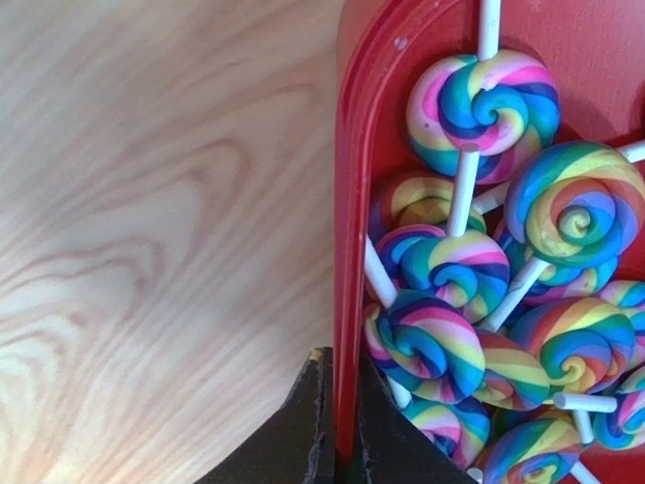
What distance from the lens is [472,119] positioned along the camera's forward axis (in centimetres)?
12.1

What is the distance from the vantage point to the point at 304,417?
3.94 inches

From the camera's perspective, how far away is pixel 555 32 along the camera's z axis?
0.398 feet

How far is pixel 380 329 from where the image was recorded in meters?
0.135

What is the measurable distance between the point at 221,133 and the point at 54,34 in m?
0.033

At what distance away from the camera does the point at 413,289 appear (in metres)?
0.134

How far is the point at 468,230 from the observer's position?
5.14 inches

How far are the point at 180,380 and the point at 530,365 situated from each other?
0.277 feet

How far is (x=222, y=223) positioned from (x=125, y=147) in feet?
0.081

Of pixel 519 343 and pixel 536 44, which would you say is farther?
pixel 519 343

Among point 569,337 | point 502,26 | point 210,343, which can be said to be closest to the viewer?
point 502,26

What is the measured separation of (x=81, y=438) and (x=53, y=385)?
0.065ft

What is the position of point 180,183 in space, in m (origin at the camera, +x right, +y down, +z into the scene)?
(-0.029, -0.012, 0.139)

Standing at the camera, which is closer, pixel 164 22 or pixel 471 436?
pixel 164 22

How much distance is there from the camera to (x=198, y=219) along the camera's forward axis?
0.143m

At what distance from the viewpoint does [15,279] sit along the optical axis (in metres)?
0.147

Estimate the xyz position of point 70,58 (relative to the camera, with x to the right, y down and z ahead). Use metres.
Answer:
(-0.045, -0.033, 0.124)

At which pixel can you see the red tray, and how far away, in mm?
(347, 183), 100 mm
